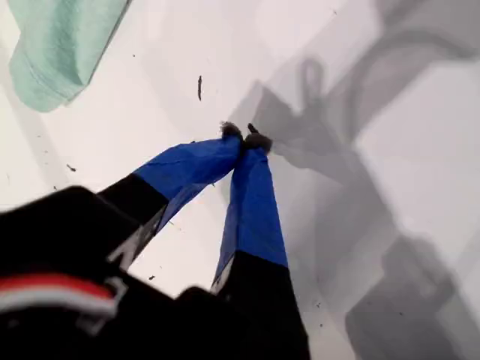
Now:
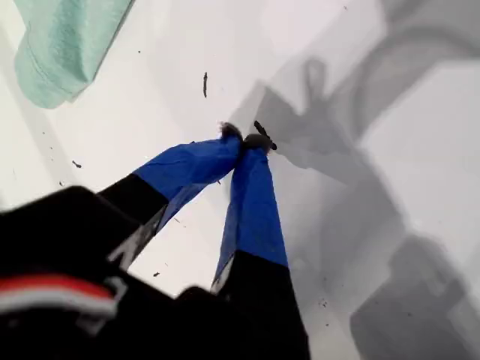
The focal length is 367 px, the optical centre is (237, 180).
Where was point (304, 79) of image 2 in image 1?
[299, 80]
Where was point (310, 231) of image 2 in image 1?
[305, 231]
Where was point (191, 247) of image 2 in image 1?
[186, 249]
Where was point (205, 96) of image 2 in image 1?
[200, 99]
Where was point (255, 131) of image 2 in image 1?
[251, 133]
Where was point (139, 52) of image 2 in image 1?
[133, 55]
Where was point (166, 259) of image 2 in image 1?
[161, 263]
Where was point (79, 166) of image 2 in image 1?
[73, 170]
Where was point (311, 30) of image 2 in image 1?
[307, 32]
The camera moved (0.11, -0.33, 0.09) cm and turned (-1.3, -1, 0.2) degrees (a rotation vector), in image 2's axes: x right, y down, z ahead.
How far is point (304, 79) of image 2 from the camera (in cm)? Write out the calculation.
Same point in image 1: (299, 80)
Lens distortion: small
Without the rotation = (299, 80) rotated by (1.3, 1, -0.2) degrees = (306, 70)
Parallax in y = 70 - 79 = -9 px, too small to triangulate
Estimated depth ~ 14.1 cm
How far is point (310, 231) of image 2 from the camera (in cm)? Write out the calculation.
Same point in image 1: (305, 231)
Lens distortion: small
Without the rotation = (305, 231) rotated by (1.3, 1, -0.2) degrees = (312, 222)
Parallax in y = 222 - 231 = -9 px, too small to triangulate
Estimated depth ~ 15.7 cm
